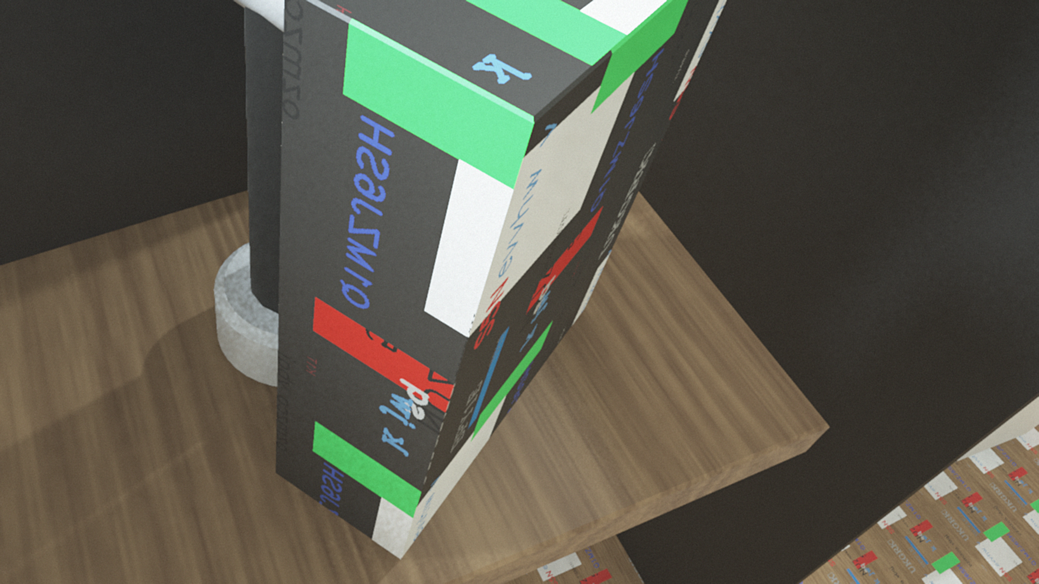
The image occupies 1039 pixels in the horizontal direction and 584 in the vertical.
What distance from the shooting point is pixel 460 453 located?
0.292 metres

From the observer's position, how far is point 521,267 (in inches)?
8.34

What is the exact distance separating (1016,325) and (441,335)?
0.606 meters

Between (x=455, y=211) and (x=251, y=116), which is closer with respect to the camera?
(x=455, y=211)

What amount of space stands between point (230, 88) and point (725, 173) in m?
0.638

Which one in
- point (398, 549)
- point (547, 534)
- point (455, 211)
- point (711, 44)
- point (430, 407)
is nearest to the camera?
point (455, 211)

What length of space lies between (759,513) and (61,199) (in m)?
0.843

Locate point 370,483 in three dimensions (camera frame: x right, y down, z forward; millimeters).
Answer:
(-53, 68, 274)

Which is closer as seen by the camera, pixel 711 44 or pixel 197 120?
pixel 197 120

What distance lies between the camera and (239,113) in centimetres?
37.4

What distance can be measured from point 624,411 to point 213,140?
239mm

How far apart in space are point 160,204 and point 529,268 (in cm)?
24.2

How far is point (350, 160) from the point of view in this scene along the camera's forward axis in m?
0.182

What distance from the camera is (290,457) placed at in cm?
29.5

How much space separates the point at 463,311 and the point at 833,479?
0.757 metres

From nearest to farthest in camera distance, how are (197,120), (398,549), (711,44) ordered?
1. (398,549)
2. (197,120)
3. (711,44)

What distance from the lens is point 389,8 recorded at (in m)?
0.165

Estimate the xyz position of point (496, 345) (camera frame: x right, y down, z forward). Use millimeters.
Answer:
(-7, 17, 240)

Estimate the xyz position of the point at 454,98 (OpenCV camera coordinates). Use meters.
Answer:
(-0.013, -0.039, 0.157)

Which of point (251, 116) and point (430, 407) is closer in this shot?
point (430, 407)

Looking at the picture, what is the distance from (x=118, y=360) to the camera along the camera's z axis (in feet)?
1.077

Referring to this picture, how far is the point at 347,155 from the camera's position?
182 millimetres

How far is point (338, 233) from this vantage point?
0.201 metres
